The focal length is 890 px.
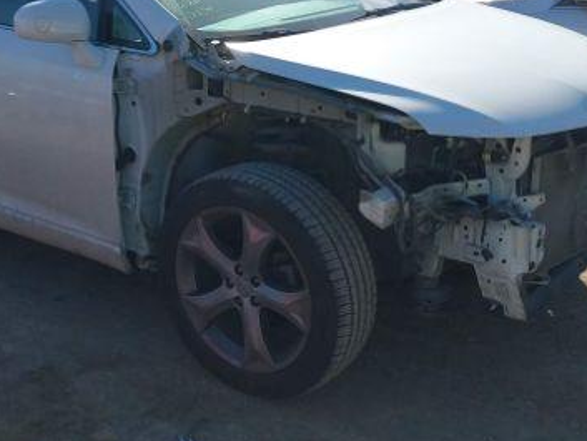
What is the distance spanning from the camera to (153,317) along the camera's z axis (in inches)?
155

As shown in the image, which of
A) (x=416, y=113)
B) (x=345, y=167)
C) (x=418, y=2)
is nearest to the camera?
(x=416, y=113)

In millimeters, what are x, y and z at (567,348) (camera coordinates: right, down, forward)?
(1095, 510, 3745)

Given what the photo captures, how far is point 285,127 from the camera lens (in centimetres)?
338

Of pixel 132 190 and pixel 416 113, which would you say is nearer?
pixel 416 113

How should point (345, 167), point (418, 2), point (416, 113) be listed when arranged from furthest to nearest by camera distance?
point (418, 2) > point (345, 167) > point (416, 113)

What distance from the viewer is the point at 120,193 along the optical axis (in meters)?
3.48

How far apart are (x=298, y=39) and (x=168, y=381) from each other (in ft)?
4.58

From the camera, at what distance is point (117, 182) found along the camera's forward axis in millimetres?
3415

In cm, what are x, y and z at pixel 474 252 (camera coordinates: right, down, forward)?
(59, 10, 301)

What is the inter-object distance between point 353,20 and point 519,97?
1.04 metres

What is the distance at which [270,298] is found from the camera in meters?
3.14

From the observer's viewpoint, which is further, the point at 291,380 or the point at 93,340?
the point at 93,340

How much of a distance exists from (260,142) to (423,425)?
3.89 feet

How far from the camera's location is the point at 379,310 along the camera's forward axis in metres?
4.03

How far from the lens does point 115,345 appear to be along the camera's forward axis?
146 inches

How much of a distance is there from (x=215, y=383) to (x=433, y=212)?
42.2 inches

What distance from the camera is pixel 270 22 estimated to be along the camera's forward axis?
352cm

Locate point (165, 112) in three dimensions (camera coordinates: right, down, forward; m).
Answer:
(-0.48, -0.40, 3.29)

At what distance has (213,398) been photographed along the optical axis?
333 cm

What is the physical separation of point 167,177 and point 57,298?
3.37 feet

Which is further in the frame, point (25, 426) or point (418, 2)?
point (418, 2)

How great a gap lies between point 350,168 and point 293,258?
0.43 metres
